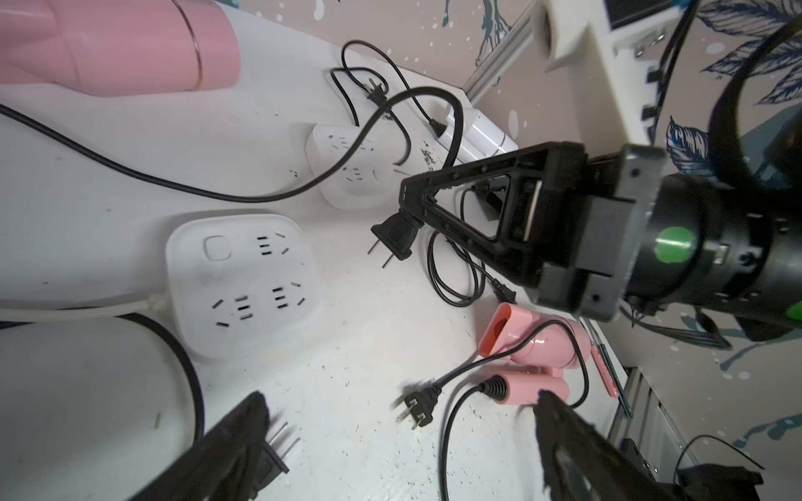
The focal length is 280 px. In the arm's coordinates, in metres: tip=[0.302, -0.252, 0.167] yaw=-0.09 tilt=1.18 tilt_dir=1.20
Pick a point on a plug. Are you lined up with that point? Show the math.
Plug: at (393, 238)
Going straight down, the gripper lands at: (275, 434)
Offset right in the image ~ 0.014 m
Offset up in the image ~ 0.089 m
Image right, in the arm's axes = (cos(yaw), sin(yaw)) = (cos(-0.09), sin(-0.09)) = (0.996, -0.090)
Image up, in the arm's axes = (-sin(yaw), cos(yaw)) = (0.090, 0.996)
Move = offset right * image right + offset up * image up = 0.014 * (0.996, -0.090) + 0.089 * (0.090, 0.996) = (0.022, 0.087) m
Goal = tip + move = (0.302, -0.252) + (0.022, 0.087) = (0.324, -0.165) m
Length of the move = sqrt(0.022**2 + 0.087**2) = 0.090 m
Lined up (within 0.02 m)? 0.090 >= 0.02, so no
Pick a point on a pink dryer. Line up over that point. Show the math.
Pink dryer: at (130, 43)
Going straight down, the gripper lands at: (275, 434)
Offset right in the image ~ -0.175 m
Offset up in the image ~ 0.218 m
Image right, in the arm's axes = (cos(yaw), sin(yaw)) = (cos(-0.09), sin(-0.09)) = (0.996, -0.090)
Image up, in the arm's axes = (-sin(yaw), cos(yaw)) = (0.090, 0.996)
Move = offset right * image right + offset up * image up = -0.175 * (0.996, -0.090) + 0.218 * (0.090, 0.996) = (-0.155, 0.233) m
Goal = tip + move = (0.302, -0.252) + (-0.155, 0.233) = (0.147, -0.019) m
Length of the move = sqrt((-0.155)**2 + 0.233**2) = 0.280 m
Lined up before the move (within 0.02 m)? 0.280 >= 0.02, so no
